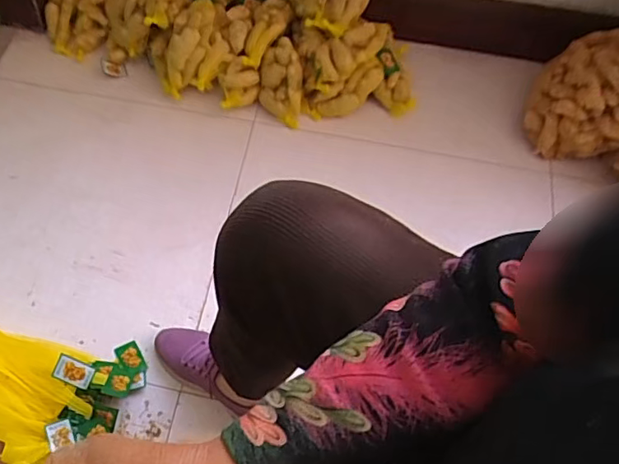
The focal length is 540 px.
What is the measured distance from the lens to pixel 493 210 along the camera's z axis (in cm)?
117.7

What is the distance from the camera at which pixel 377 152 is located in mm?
1181

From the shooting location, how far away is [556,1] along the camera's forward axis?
1.286 metres

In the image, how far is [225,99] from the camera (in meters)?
1.164

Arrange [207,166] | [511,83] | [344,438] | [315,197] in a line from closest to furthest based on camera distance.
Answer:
[344,438]
[315,197]
[207,166]
[511,83]

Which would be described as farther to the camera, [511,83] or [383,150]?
[511,83]

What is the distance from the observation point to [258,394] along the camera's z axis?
27.89 inches

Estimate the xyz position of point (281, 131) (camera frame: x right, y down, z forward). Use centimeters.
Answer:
(-7.0, -20.7, 116.7)

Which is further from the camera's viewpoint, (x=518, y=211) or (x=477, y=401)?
(x=518, y=211)

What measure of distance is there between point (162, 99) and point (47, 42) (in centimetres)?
31.6

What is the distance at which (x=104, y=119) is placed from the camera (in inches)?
44.22

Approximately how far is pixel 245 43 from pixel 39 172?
50.5 centimetres

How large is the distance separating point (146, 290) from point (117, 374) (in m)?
0.171

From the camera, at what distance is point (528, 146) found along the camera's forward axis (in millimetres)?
1206

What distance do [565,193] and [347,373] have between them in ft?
3.233

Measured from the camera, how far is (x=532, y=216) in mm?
1170

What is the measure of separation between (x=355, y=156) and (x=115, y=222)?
0.511 m

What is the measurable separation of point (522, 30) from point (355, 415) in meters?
1.226

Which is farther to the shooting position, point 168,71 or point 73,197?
point 168,71

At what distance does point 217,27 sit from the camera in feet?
3.721

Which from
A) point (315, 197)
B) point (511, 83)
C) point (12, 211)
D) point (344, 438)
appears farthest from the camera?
point (511, 83)

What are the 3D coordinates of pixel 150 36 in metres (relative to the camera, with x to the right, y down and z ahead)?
(-0.350, -0.416, 1.164)

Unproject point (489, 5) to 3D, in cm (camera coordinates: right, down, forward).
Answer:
(35.8, -46.5, 127.9)
